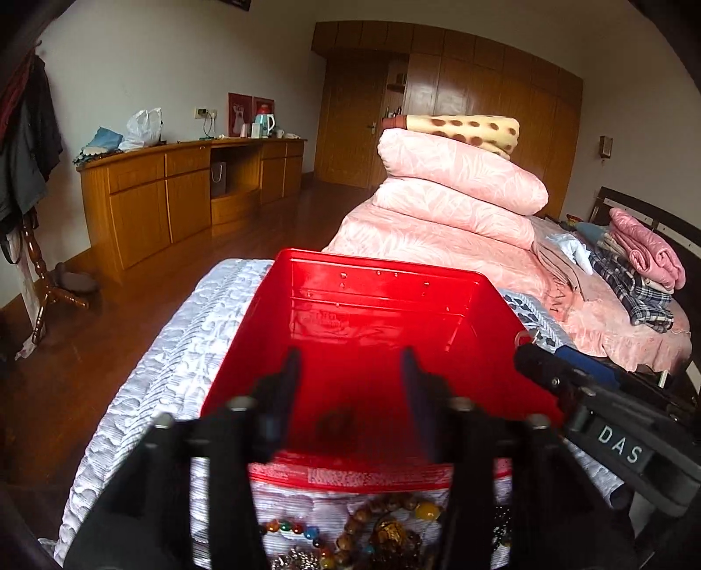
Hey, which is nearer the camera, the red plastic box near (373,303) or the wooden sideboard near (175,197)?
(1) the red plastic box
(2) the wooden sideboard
1
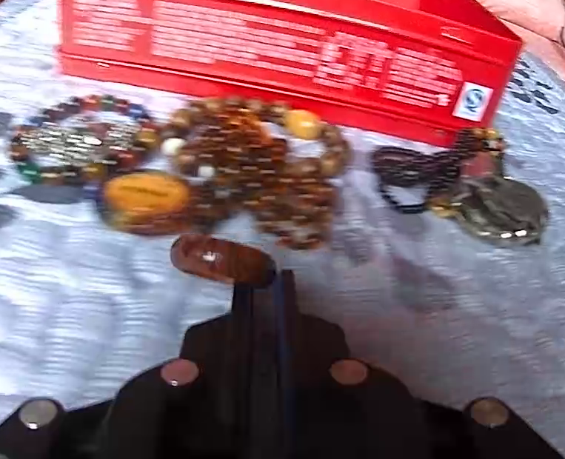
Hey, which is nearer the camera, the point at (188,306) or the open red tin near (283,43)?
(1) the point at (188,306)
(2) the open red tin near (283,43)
1
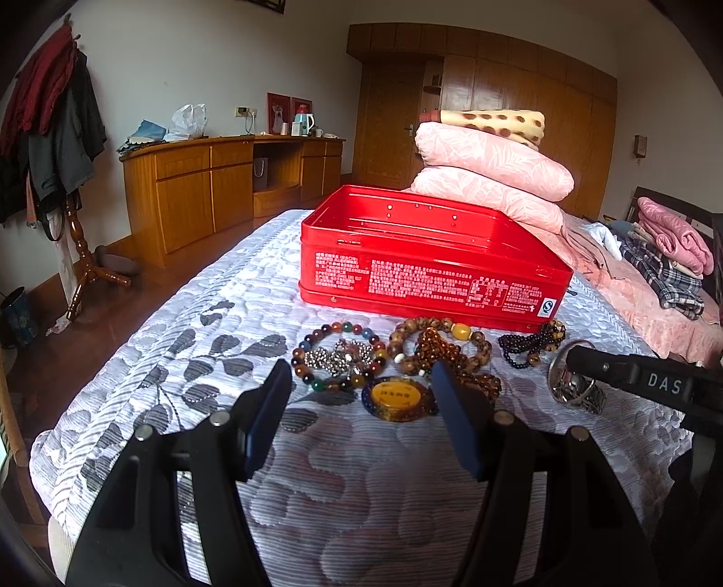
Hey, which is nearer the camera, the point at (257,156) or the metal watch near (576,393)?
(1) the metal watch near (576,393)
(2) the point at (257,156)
1
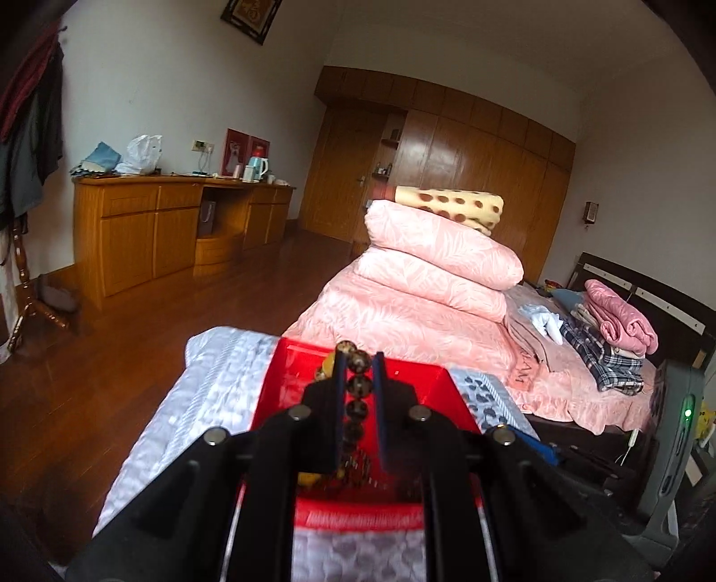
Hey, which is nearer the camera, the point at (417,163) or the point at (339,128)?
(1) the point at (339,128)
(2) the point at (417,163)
2
